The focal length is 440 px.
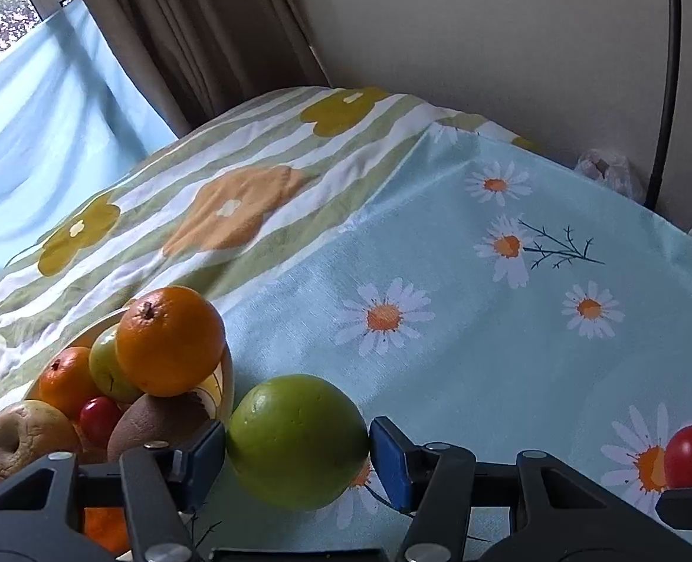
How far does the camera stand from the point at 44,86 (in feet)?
3.610

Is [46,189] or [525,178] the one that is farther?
[46,189]

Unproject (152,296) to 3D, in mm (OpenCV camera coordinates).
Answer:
(-101, 7, 215)

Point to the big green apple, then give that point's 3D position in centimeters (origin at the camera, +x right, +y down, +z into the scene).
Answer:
(297,442), at (-1.5, 5.3, 13.7)

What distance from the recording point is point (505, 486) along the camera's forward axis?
89mm

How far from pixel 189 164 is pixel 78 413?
875 mm

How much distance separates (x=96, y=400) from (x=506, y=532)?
24.5 centimetres

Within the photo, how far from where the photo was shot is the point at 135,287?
0.721m

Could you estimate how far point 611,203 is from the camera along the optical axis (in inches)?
10.55

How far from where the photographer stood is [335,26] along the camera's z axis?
1.151m

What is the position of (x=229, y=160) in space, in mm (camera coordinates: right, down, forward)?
(-260, -283, 963)

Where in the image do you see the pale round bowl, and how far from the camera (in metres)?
(223,377), 0.222 metres

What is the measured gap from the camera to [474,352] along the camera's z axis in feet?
0.769

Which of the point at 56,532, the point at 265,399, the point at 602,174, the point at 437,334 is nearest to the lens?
the point at 56,532

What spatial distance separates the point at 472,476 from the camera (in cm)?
9.0

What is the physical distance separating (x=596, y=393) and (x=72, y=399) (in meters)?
0.314

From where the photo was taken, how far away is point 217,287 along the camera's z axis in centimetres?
64.2

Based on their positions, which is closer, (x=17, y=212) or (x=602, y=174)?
(x=602, y=174)

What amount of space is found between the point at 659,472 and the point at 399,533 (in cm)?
13.0
